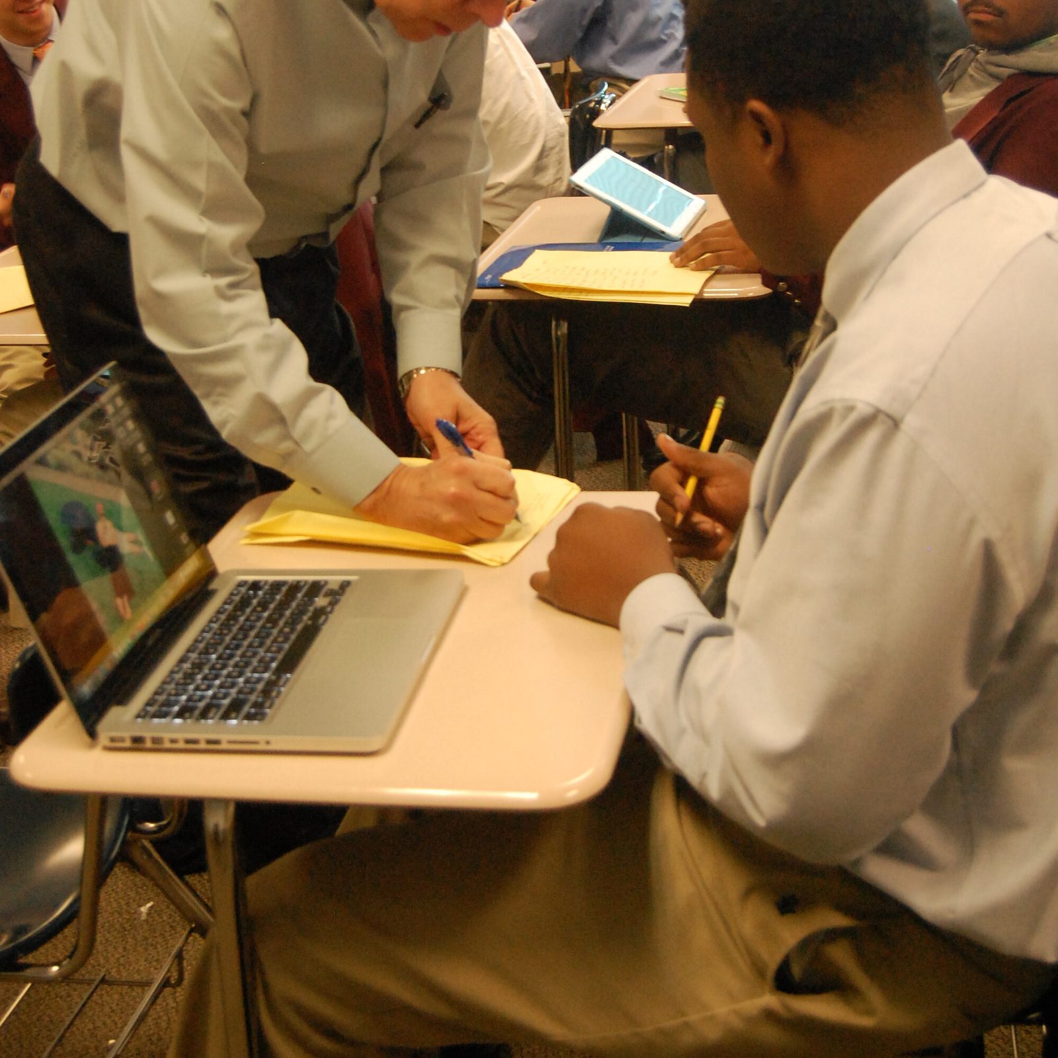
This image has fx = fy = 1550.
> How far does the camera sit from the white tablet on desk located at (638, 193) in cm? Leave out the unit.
230
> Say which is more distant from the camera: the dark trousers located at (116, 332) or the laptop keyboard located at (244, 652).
dark trousers
